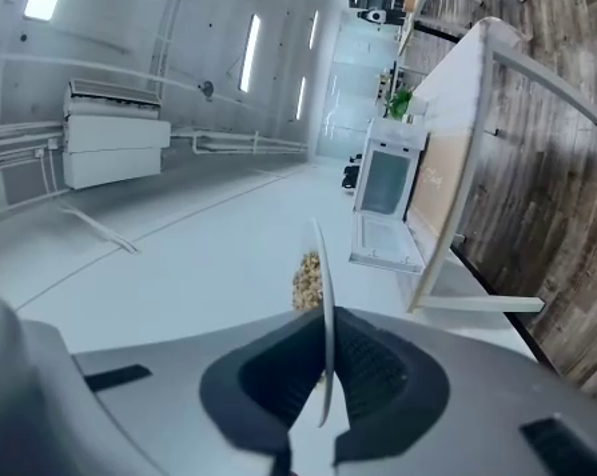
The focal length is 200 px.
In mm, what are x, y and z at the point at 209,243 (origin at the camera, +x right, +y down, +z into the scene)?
(-513, 37, 1142)

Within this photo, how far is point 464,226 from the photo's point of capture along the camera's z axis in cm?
131.7

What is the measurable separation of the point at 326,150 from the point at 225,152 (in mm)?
3760

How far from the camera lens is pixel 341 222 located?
1.711m

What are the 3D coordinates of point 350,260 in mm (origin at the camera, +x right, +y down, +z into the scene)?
(156, 71, 599)

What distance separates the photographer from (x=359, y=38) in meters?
3.896

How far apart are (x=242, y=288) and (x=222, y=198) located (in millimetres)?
1302

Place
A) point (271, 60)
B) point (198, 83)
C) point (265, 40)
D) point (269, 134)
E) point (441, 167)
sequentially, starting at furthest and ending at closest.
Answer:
point (269, 134) → point (271, 60) → point (265, 40) → point (198, 83) → point (441, 167)

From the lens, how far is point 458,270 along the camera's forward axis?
1072 mm

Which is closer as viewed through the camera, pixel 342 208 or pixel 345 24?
pixel 342 208

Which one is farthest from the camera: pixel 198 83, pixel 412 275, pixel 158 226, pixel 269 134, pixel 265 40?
pixel 269 134

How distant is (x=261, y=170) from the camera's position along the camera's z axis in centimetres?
368.4

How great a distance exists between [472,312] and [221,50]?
4513mm

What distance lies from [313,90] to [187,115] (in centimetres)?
390.1

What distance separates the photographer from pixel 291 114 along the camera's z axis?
5144 mm

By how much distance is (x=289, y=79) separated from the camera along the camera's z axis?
15.438 feet

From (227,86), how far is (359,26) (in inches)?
173.83

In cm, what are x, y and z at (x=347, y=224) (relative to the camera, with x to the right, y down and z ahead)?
(41.8, -11.0, 167.5)

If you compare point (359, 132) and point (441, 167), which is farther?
point (359, 132)

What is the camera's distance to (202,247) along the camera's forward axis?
1092 millimetres

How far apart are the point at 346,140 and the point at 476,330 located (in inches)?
220.62

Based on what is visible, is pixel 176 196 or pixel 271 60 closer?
pixel 176 196

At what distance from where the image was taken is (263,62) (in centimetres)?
376.1
